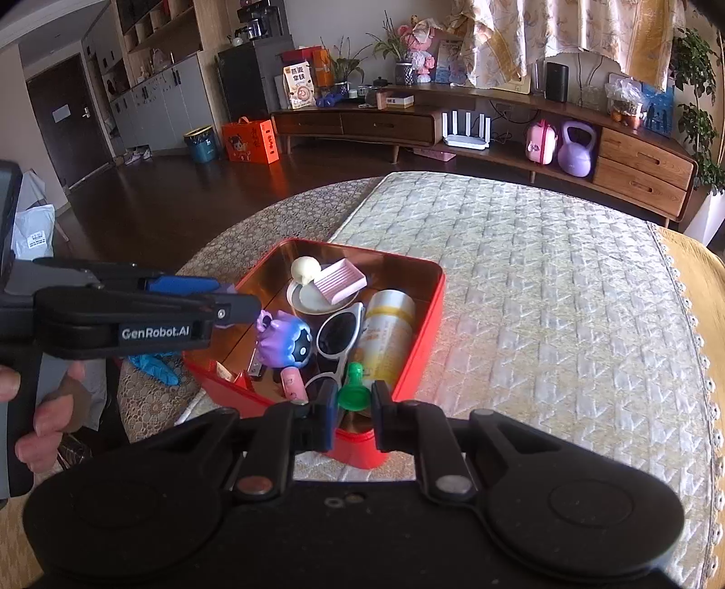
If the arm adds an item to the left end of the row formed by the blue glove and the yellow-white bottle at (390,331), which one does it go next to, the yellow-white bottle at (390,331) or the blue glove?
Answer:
the blue glove
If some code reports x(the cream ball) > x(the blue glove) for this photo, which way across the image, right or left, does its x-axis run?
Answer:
right
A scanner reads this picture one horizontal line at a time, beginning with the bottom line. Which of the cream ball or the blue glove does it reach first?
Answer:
the blue glove
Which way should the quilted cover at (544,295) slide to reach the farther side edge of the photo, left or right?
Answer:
left
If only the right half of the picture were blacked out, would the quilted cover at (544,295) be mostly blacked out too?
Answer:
yes
